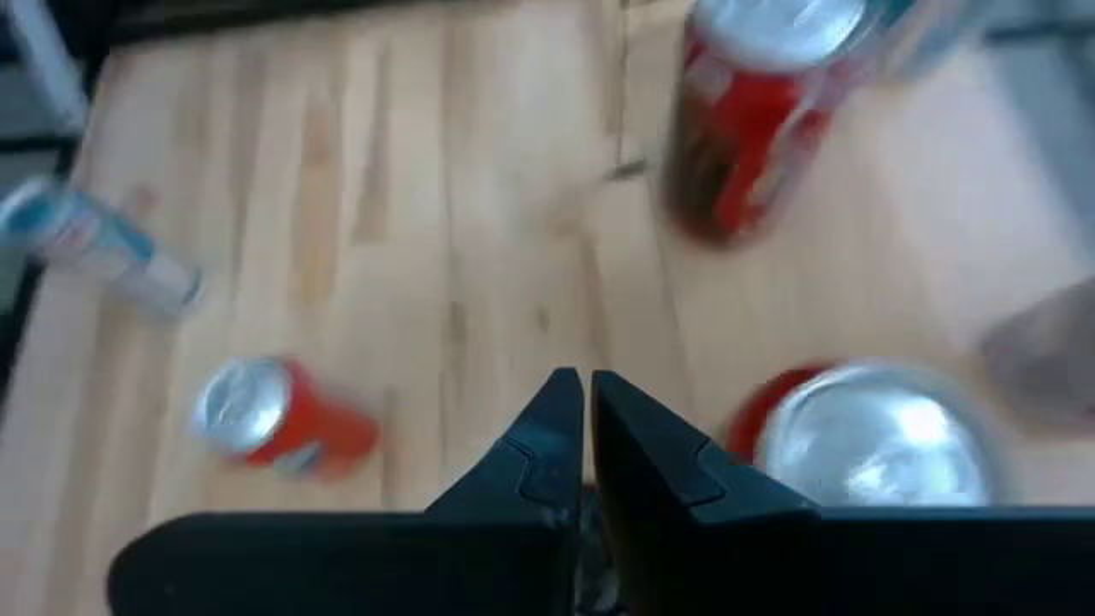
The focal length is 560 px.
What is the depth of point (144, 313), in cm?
47.0
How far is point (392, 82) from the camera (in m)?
0.54
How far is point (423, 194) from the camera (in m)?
0.49
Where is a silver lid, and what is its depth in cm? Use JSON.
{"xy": [242, 408], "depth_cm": 29.9}
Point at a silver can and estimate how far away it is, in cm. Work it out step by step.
Pixel: (74, 231)
Edges: (88, 273), (116, 213)
Size in pixels = √((116 − 88)² + (273 − 213)²) = 66 px
Real size ≈ 4.6 cm
Distance from the camera = focal length × real size / size in pixels = 560 × 4.6 / 66 = 39.0 cm
